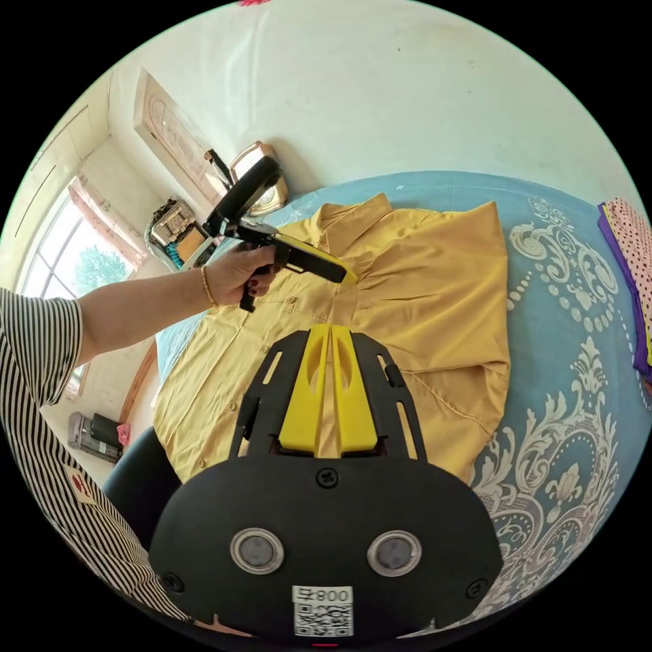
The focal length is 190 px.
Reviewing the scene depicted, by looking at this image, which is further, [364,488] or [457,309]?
[457,309]

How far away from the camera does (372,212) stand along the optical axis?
323 millimetres

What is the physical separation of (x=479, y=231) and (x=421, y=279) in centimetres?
12.4

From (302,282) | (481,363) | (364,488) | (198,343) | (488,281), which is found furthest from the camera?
(198,343)

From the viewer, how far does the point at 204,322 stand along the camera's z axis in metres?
0.46

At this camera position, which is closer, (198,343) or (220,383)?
(220,383)

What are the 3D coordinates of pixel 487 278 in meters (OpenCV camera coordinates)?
(0.191, -0.063, 0.178)

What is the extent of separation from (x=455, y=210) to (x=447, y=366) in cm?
30.4

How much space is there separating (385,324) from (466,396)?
4.70 inches

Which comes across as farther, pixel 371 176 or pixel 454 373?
pixel 371 176

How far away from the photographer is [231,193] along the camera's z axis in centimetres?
17.1

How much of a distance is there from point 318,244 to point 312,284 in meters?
0.10

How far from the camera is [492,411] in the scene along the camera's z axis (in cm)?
11.6

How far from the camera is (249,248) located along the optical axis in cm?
21.7

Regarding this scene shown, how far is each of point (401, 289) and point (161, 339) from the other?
2.990 feet

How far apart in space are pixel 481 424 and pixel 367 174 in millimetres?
741

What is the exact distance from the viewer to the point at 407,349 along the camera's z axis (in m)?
0.19

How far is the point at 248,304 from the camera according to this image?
0.26 m

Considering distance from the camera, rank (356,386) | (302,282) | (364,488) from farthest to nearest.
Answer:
(302,282)
(356,386)
(364,488)

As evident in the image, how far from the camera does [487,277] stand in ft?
0.58

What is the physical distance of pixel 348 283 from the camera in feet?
0.87

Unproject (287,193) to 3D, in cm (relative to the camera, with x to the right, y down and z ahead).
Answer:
(-18.6, -61.4, 72.0)

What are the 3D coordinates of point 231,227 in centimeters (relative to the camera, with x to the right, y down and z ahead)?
(-11.6, -12.3, 19.2)
